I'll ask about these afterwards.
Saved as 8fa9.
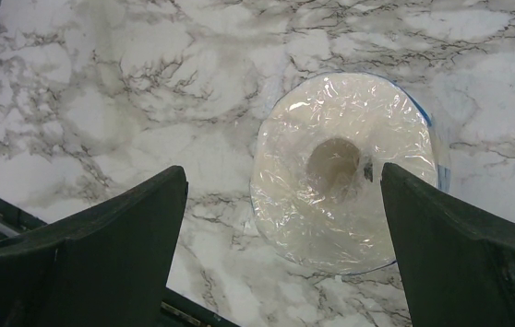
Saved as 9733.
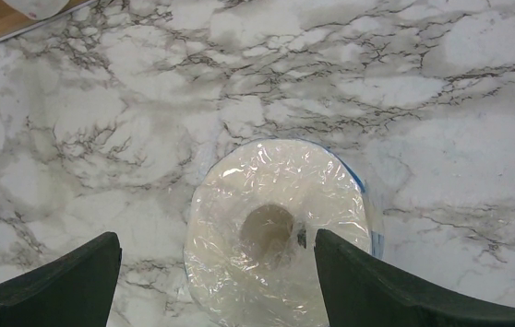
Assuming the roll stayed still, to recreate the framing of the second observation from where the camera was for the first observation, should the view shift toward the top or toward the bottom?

toward the top

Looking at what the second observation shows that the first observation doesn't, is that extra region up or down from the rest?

up

